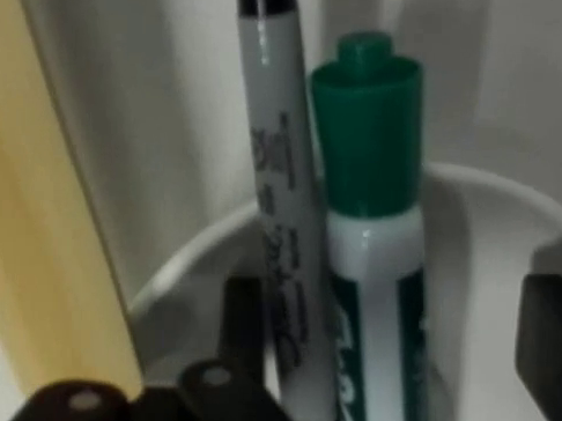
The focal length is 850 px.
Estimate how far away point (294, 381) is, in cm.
16.8
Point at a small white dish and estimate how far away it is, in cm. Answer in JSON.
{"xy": [505, 257], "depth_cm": 18.1}
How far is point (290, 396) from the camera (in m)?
0.17
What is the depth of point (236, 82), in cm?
16.6
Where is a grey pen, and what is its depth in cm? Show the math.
Pixel: (283, 175)
Opposite edges: (256, 193), (321, 187)
Size in the image = √((321 - 256)² + (193 - 187)²) = 65 px
Actual size ≈ 1.2 cm
Depth = focal length · actual size / size in the image = 850 · 1.2 / 65 = 15.7 cm
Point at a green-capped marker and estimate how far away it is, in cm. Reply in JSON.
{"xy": [372, 257], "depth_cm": 15.6}
